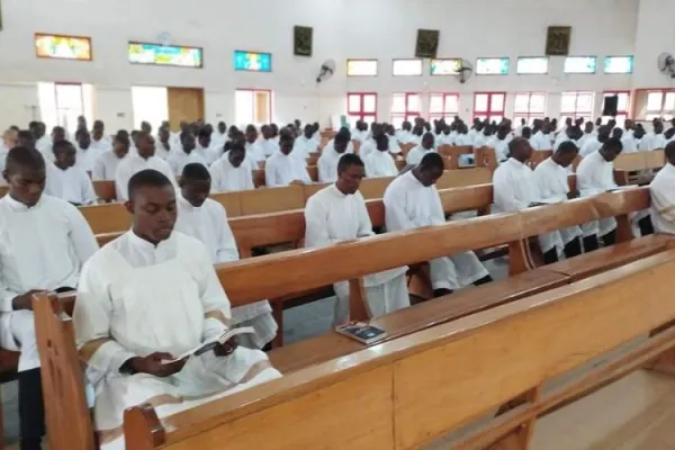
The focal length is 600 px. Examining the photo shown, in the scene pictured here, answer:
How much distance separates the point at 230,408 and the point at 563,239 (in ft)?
15.5

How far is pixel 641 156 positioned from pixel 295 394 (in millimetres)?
10323

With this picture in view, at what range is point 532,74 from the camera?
19922 millimetres

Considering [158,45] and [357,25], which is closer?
[158,45]

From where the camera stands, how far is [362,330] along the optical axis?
287 cm

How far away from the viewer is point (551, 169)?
618 centimetres

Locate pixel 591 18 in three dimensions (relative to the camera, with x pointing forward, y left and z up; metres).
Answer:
(19.52, -8.19, 6.66)

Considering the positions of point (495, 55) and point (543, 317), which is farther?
point (495, 55)

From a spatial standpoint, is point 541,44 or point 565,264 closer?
point 565,264

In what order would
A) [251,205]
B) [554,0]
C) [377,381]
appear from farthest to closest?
[554,0] → [251,205] → [377,381]

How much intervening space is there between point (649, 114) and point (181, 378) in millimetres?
20421

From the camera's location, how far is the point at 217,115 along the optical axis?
56.7 ft

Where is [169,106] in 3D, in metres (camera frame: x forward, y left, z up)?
(16.69, 4.64, 3.28)

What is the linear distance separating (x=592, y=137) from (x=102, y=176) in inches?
371

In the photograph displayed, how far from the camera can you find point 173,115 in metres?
16.8

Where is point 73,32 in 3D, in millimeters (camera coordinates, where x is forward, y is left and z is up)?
(14383, 6277, 4591)

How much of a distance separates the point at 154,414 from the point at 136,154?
6.39 metres

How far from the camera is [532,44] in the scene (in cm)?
1978

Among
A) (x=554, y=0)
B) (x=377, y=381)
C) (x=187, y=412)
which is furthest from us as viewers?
(x=554, y=0)

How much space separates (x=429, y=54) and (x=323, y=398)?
64.6 ft

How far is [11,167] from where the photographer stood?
2.76 metres

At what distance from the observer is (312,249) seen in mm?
3004

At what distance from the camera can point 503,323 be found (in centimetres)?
203
